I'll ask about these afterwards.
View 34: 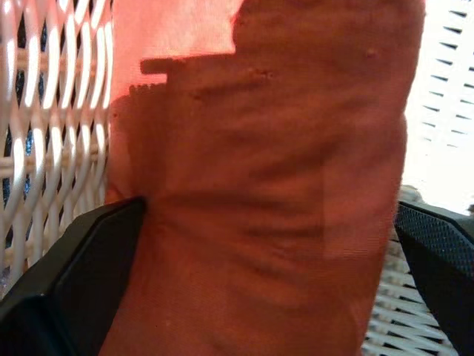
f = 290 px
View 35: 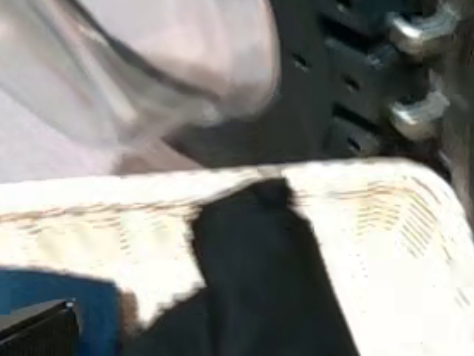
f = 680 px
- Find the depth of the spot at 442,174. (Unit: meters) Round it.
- Depth: 0.41 m.
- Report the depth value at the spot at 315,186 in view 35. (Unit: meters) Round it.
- I'd estimate 0.42 m.
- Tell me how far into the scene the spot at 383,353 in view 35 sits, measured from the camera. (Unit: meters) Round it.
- The spot at 383,353 in view 35 sits about 0.42 m away.
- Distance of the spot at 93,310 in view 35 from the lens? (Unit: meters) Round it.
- 0.40 m or so.
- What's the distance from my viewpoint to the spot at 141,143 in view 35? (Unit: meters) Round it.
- Close to 0.42 m.
